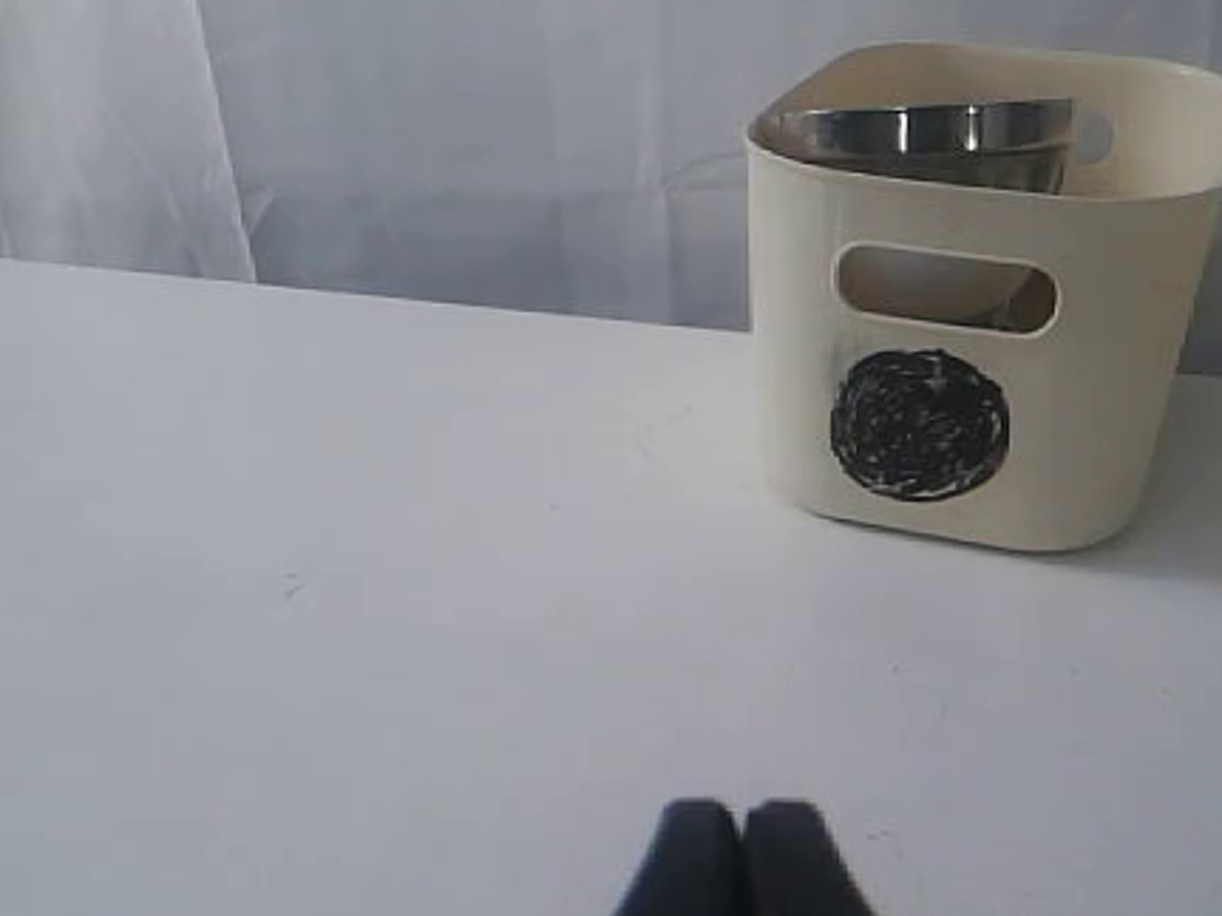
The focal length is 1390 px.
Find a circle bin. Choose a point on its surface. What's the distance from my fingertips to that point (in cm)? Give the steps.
Where the fingertips would meet: pixel (740, 902), depth: about 12.0 cm
Circle bin: pixel (931, 415), depth: about 50.8 cm
Ahead = object depth - fingertip depth = 50.8 - 12.0 = 38.8 cm
Right of the fingertips: about 7.5 cm
Down from the fingertips: about -7.4 cm
Distance = sqrt(ahead^2 + right^2 + down^2) = sqrt(38.8^2 + 7.5^2 + (-7.4)^2) = 40.2 cm
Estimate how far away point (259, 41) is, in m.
0.787
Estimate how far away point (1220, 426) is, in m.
0.654
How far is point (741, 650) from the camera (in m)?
0.475
